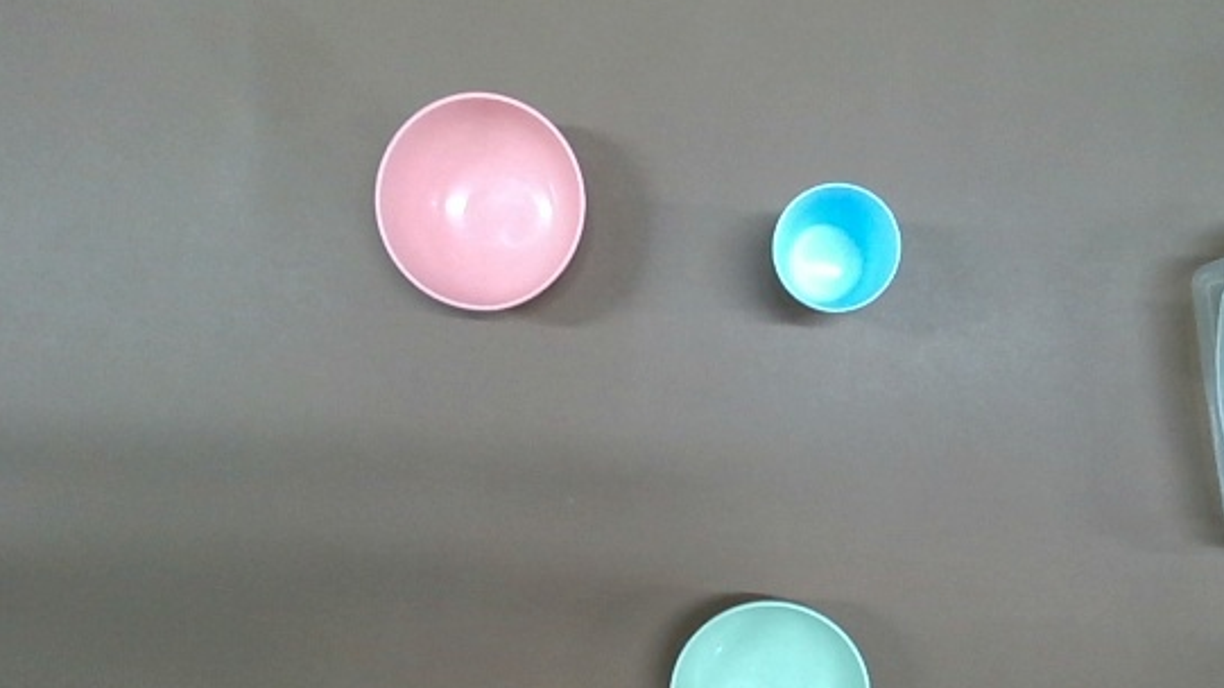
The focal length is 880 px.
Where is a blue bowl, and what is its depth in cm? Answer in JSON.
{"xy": [835, 238], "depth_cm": 58.6}
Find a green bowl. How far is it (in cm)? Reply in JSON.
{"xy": [770, 680], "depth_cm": 63.3}
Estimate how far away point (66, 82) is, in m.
0.60
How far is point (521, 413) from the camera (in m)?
0.62
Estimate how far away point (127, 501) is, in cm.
63.6
